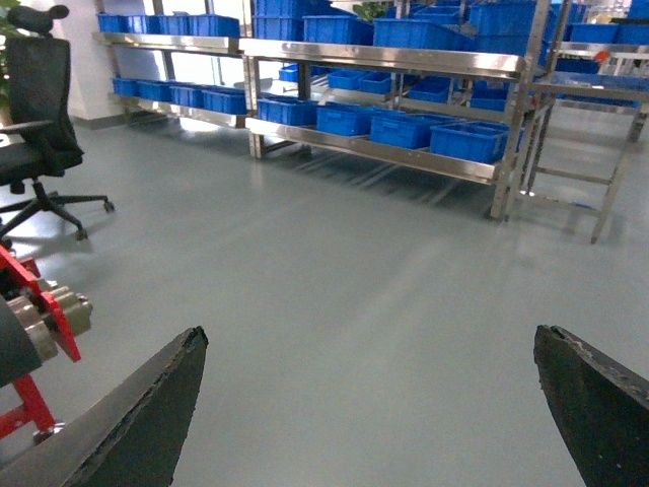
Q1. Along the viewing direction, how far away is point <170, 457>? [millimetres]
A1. The camera is 84 millimetres from point <170, 457>.

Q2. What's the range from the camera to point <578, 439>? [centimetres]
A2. Close to 8.6 centimetres.

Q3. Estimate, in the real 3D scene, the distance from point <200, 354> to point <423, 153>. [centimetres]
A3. approx 241.3 centimetres

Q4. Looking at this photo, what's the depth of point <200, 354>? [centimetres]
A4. It's roughly 9.7 centimetres from the lens.

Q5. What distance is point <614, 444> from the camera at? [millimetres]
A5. 78 millimetres.

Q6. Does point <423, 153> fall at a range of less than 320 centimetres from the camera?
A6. Yes

